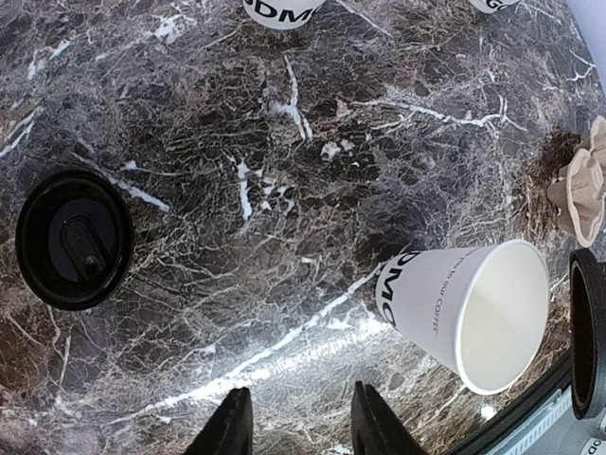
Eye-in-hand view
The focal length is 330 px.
Q1. distance left right from fingers to the cup at (502,307), in millimeters?
A1. 118 mm to the right.

Q2. I need to know whether the black lid at (74,227) is less than 80 mm from the hand's fingertips. True or false?
A2. False.

Q3. What forward distance along the approach axis separates the fingertips from the cup at (502,307), in millimeters?
A3. 65 mm.

